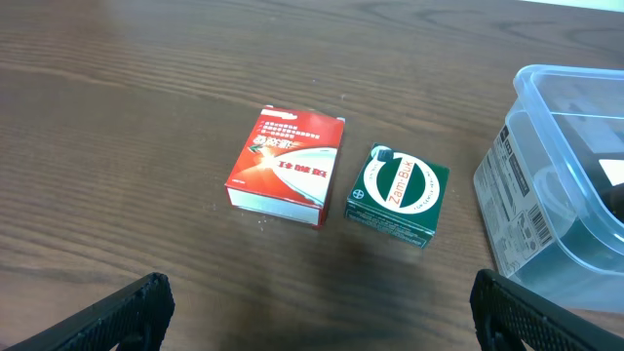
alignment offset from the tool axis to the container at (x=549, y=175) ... 12.2 centimetres right, 0.1 centimetres up
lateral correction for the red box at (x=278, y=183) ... Left
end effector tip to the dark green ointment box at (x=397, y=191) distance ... 14.6 centimetres
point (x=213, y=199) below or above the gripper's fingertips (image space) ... Above
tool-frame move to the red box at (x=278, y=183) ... 2.5 centimetres left, 3.1 centimetres down, 12.7 centimetres forward
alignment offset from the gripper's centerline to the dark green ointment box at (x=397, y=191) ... 6.0 centimetres right, 3.7 centimetres down
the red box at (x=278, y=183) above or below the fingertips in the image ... Above
